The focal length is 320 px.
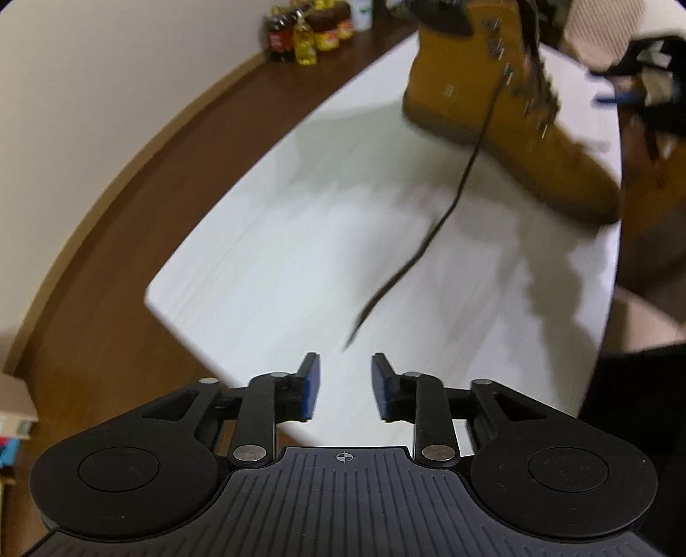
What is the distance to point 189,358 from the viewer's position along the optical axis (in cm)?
98.3

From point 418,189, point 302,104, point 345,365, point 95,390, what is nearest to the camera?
point 345,365

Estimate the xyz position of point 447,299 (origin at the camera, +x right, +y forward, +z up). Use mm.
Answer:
(85, 258, -14)

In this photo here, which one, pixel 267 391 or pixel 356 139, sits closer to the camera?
pixel 267 391

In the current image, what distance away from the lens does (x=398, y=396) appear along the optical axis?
3.75 inches

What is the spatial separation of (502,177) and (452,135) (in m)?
0.071

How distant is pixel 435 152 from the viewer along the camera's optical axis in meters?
0.321

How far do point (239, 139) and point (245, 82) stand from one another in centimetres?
51.3

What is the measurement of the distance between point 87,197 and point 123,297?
547 mm

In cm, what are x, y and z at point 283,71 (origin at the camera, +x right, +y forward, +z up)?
(-34.8, 151.0, 118.9)

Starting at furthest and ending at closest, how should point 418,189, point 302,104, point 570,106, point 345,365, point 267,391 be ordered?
1. point 302,104
2. point 570,106
3. point 418,189
4. point 345,365
5. point 267,391

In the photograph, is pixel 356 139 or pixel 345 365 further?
pixel 356 139

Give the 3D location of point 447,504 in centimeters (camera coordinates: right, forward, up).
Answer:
(1.9, 4.6, -4.0)

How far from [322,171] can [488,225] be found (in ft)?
0.569

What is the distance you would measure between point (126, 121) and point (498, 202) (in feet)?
5.054

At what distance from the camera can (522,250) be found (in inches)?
10.70

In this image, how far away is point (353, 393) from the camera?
0.769 ft

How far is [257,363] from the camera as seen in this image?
24.4 cm

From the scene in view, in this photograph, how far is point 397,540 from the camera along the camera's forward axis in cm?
3.9

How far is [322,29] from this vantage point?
1.382 meters

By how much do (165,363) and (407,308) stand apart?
1022mm

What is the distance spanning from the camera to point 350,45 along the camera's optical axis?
158.4cm

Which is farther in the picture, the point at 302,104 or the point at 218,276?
the point at 302,104
